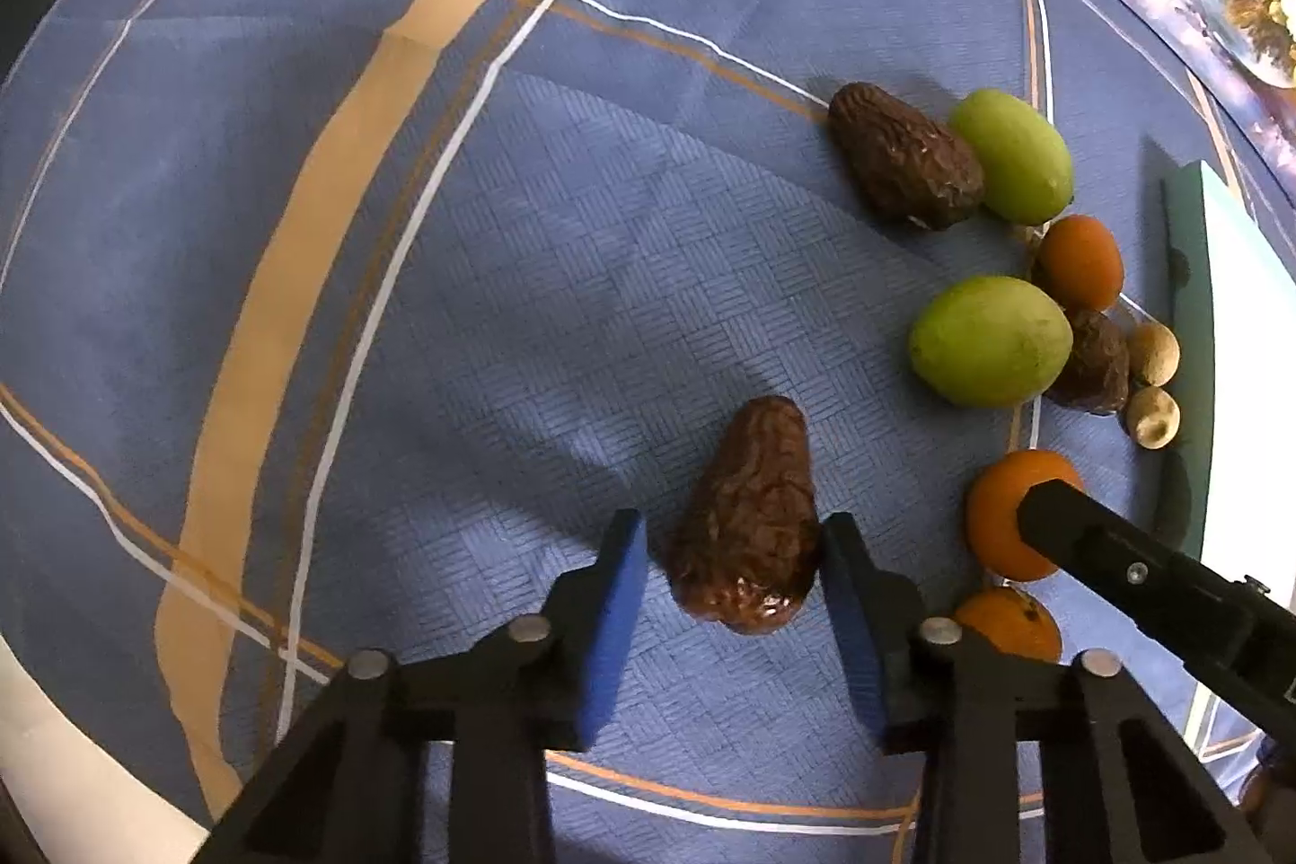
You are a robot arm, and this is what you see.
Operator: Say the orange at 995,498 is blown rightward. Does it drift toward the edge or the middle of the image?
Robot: the edge
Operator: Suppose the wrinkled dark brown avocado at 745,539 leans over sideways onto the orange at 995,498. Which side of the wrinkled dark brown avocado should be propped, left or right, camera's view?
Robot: right
